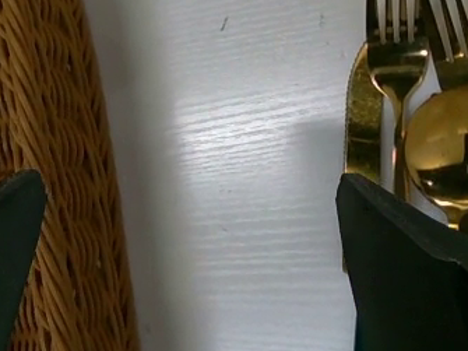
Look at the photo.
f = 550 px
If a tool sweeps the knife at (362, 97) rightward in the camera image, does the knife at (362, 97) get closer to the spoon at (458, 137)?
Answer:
yes
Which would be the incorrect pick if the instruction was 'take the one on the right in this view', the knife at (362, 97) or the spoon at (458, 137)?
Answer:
the knife
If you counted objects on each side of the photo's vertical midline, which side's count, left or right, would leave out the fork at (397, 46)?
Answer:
left
